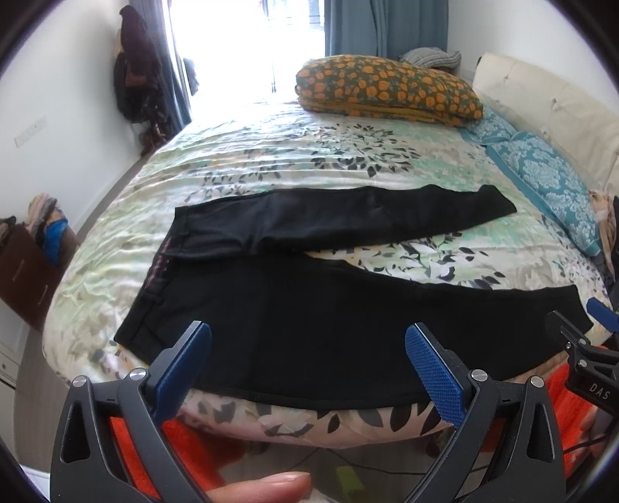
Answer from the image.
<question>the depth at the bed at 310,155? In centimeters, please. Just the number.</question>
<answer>67</answer>
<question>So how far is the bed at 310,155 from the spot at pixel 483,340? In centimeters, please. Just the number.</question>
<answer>64</answer>
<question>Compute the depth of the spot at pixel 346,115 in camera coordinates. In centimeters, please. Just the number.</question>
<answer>97</answer>
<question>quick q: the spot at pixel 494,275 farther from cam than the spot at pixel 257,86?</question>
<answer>no</answer>
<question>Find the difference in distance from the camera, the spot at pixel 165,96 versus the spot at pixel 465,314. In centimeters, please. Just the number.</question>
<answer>138</answer>
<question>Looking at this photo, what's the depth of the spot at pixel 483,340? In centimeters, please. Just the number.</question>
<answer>27</answer>
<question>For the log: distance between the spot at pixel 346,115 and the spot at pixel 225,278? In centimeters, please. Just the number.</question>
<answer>98</answer>
